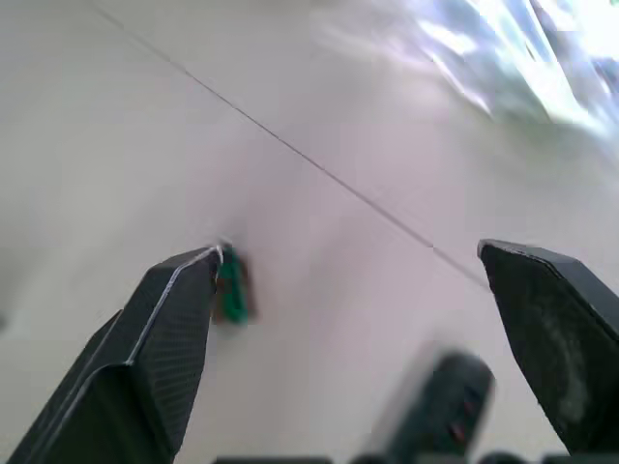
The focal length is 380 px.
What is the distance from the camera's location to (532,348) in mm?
77

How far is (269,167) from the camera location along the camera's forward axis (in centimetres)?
27.4

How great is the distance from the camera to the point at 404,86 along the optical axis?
34.9 cm

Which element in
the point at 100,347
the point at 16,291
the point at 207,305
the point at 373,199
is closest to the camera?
the point at 100,347

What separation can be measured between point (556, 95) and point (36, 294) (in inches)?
17.21

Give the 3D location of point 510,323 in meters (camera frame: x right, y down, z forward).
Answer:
(0.047, 0.022, 0.087)

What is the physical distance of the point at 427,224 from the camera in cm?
27.9

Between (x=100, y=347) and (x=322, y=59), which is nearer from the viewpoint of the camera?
(x=100, y=347)

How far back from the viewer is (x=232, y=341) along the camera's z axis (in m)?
0.206

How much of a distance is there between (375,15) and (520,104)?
17.3cm

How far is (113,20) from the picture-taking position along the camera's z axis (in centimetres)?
30.9

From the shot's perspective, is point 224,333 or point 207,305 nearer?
point 207,305

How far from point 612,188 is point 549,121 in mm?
82

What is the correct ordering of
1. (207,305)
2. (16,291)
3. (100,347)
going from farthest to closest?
(16,291)
(207,305)
(100,347)

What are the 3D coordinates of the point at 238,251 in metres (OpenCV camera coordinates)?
(-0.044, 0.014, 0.235)

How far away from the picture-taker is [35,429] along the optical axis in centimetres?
5.2

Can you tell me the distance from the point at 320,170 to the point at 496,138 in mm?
173

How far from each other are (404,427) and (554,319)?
153 mm

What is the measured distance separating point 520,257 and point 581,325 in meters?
0.021

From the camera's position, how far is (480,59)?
1.237 ft

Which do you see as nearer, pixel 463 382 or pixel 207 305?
pixel 207 305

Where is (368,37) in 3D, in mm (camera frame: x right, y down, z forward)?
(60, -193, 375)

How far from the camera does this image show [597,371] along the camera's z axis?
61mm
